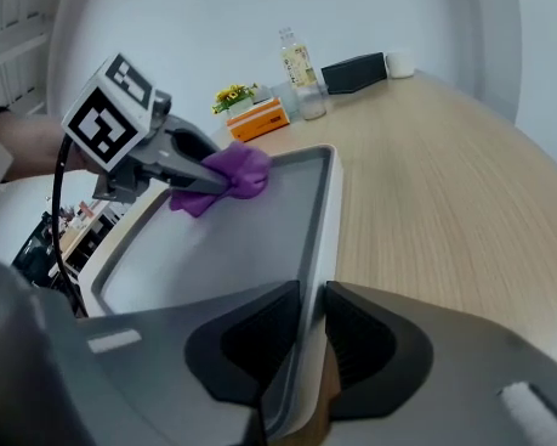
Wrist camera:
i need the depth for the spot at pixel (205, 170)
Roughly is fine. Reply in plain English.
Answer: The range from the camera to the spot at pixel (205, 170) is 21 centimetres.
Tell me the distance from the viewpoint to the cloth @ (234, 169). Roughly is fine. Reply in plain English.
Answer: The distance from the camera to the cloth @ (234, 169) is 22 centimetres.
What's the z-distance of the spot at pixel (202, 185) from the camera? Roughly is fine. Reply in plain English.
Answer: The spot at pixel (202, 185) is at a depth of 21 centimetres.
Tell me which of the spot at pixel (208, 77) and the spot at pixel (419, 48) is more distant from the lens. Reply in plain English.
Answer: Between the spot at pixel (419, 48) and the spot at pixel (208, 77), the one that lies farther from the camera is the spot at pixel (208, 77).
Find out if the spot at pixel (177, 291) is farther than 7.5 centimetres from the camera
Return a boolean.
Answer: True
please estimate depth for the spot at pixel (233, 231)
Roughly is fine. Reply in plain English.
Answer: The range from the camera to the spot at pixel (233, 231) is 18 centimetres.
